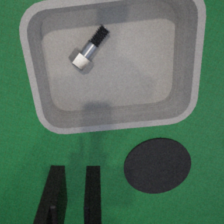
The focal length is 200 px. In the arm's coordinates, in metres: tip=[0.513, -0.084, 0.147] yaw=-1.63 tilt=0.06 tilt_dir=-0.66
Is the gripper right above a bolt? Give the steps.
Bolt: at (88, 50)
Where the gripper would land: (84, 87)
Error right in the picture ≈ 0.005 m
Error up in the picture ≈ 0.049 m
Picture right, in the arm's axes = (cos(yaw), sin(yaw)) = (cos(-1.63), sin(-1.63)) = (-0.059, -0.998)
Picture up, in the arm's axes = (-sin(yaw), cos(yaw)) = (0.998, -0.059)
Move = error right * picture right + error up * picture up = 0.005 * (-0.059, -0.998) + 0.049 * (0.998, -0.059) = (0.049, -0.008) m
New position = tip + move = (0.513, -0.084) + (0.049, -0.008) = (0.562, -0.092) m
Length of the move = sqrt(0.049^2 + (-0.008)^2) = 0.050 m
Lined up (within 0.02 m)? 0.050 >= 0.02, so no
